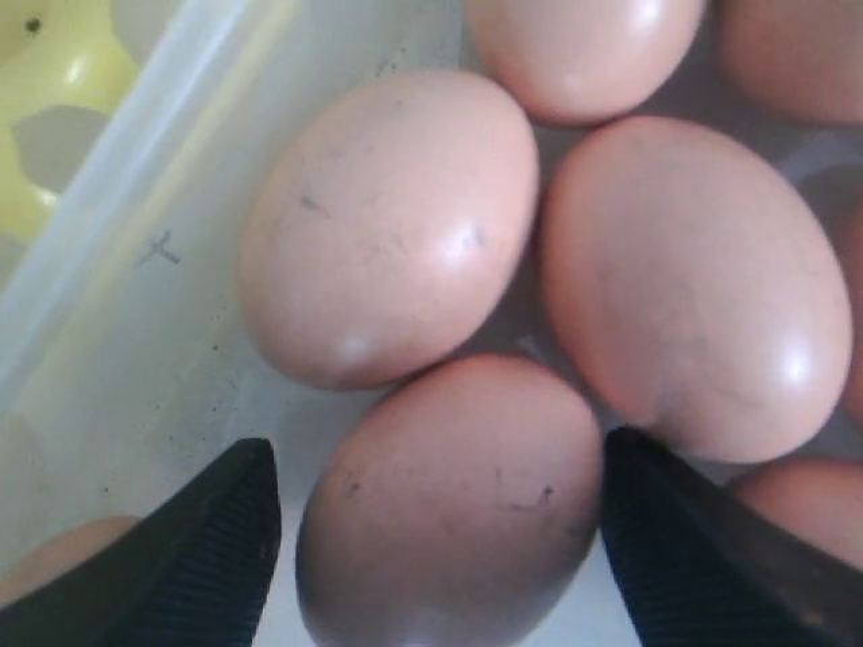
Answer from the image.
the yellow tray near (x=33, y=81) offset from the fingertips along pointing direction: 0.9 centimetres.
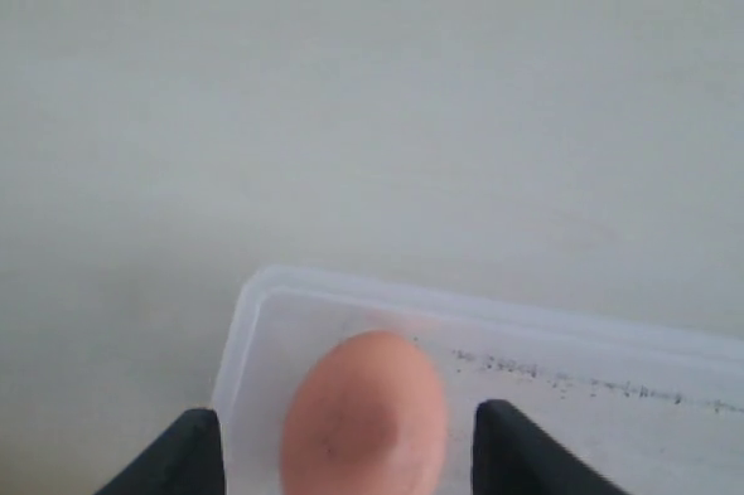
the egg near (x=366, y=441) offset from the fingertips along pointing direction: 2.4 centimetres.
